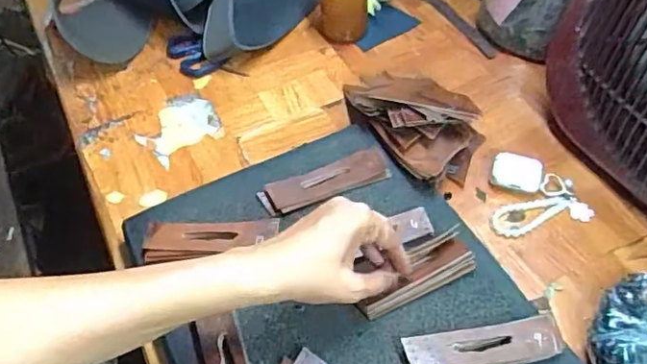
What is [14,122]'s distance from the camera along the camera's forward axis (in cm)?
126.0

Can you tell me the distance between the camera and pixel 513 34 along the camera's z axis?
702mm

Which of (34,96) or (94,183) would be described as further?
(34,96)

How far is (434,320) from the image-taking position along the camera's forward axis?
0.476 metres

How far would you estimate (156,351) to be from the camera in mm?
460

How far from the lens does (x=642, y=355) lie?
435 mm

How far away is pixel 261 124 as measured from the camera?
0.668m

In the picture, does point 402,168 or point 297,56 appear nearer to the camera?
point 402,168

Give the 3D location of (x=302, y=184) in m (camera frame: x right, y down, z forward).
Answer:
(-0.021, 0.003, 0.563)

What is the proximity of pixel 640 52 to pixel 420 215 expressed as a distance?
253 millimetres

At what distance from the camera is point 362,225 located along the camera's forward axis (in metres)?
0.409

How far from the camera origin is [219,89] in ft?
2.310

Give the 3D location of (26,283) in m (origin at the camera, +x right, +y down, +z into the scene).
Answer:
(-0.188, 0.064, 0.351)

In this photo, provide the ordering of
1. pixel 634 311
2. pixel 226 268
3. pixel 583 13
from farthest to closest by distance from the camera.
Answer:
1. pixel 583 13
2. pixel 634 311
3. pixel 226 268

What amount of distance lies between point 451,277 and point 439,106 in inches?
7.23

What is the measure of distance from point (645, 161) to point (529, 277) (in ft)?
0.526

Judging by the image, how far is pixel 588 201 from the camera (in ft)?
1.901

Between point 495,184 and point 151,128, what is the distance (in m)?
0.402

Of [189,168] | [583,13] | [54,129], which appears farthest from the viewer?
[54,129]

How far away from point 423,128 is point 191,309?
315 millimetres

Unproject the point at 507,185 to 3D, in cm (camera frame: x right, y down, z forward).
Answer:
(19.4, 0.4, 58.6)

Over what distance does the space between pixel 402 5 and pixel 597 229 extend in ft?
1.403

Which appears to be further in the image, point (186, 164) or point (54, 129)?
point (54, 129)
